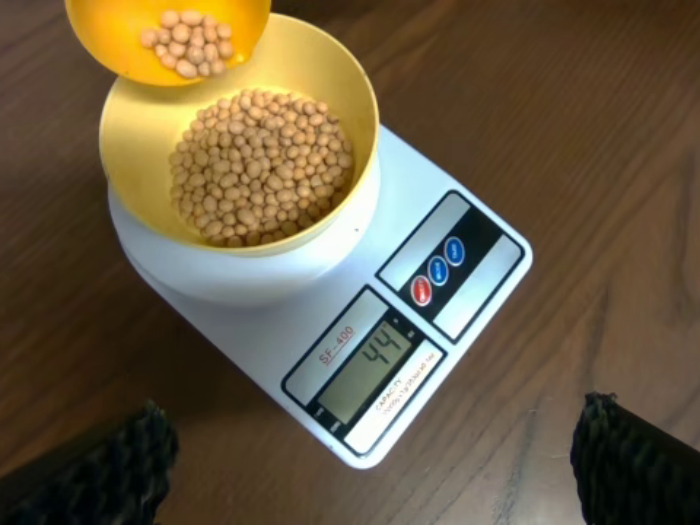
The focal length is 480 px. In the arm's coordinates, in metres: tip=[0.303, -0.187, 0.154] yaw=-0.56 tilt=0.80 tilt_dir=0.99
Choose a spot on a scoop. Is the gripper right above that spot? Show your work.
Scoop: pixel (171, 43)
Where the gripper would land: (369, 432)
Gap right in the image ≈ -0.081 m
Gap up in the image ≈ 0.145 m
Image right, in the arm's axes = (cos(yaw), sin(yaw)) = (cos(-0.56), sin(-0.56)) = (0.847, -0.531)
Image up, in the arm's axes = (-sin(yaw), cos(yaw)) = (0.531, 0.847)
Move = gap right × image right + gap up × image up = -0.081 × (0.847, -0.531) + 0.145 × (0.531, 0.847) = (0.008, 0.166) m
New position = tip + move = (0.303, -0.187) + (0.008, 0.166) = (0.311, -0.021) m
Distance to move = √(0.008² + 0.166²) = 0.166 m
Lined up (within 0.02 m)? 0.166 ≥ 0.02, so no
